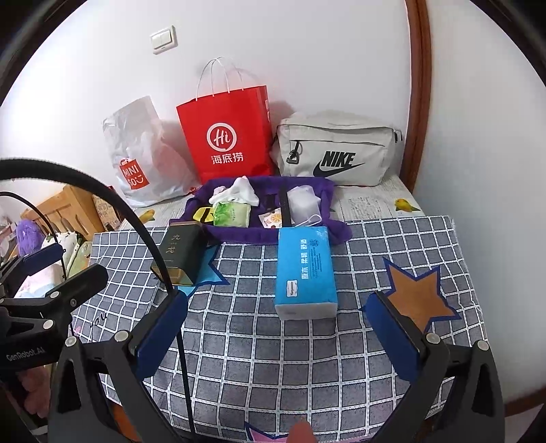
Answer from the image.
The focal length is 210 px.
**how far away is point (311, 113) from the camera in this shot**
Point (311, 113) sits about 51.4 centimeters away.

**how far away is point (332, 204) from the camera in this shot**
Point (332, 204) sits about 50.6 centimeters away.

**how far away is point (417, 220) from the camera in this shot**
Point (417, 220) sits about 40.1 centimeters away.

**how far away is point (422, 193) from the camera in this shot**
Point (422, 193) sits about 63.3 centimeters away.

